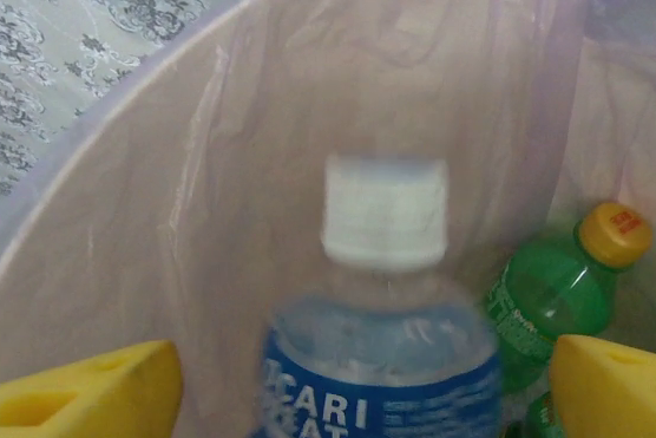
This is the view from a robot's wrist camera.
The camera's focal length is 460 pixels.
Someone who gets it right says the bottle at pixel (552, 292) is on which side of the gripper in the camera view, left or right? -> Right
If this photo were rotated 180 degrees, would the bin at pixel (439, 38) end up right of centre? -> No
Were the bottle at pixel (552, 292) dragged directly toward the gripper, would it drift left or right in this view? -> Left
